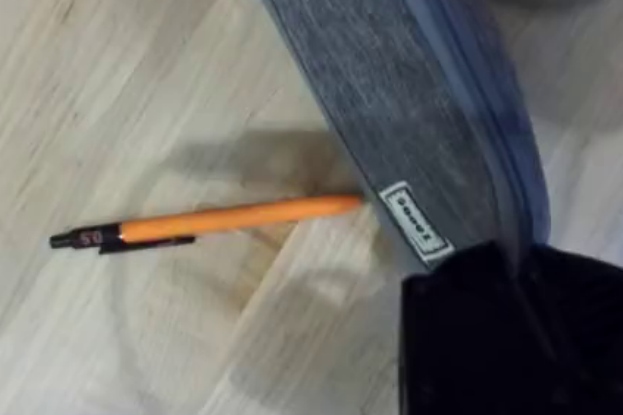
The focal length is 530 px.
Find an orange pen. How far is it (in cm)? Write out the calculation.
Pixel: (172, 230)
Opposite edges: (52, 246), (356, 206)
Size in pixels = √((356 − 52)² + (246 − 206)²) = 307 px
Real size ≈ 14.4 cm
Distance = focal length × real size ÷ size in pixels = 530 × 14.4 ÷ 307 = 24.9 cm
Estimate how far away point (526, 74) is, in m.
0.275
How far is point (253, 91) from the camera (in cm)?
26.4
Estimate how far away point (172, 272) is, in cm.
26.2
